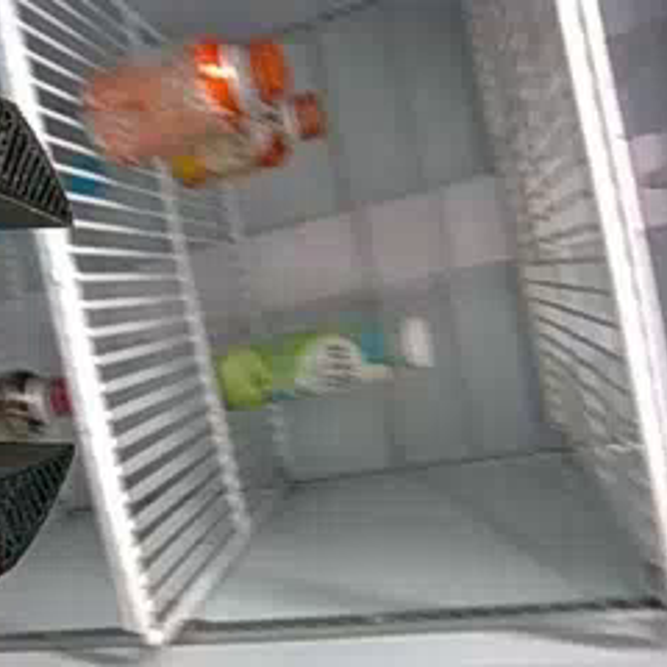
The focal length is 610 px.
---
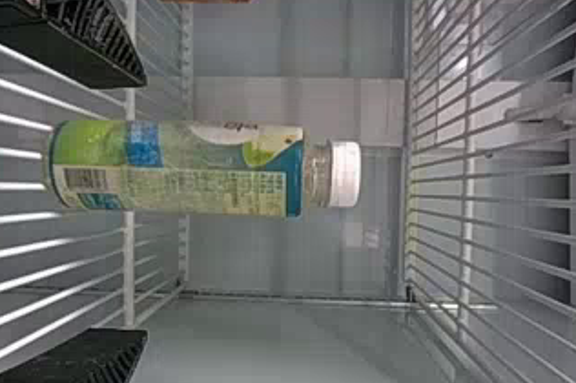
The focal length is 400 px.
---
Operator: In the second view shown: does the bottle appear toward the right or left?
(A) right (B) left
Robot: B
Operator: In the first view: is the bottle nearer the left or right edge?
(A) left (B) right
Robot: A
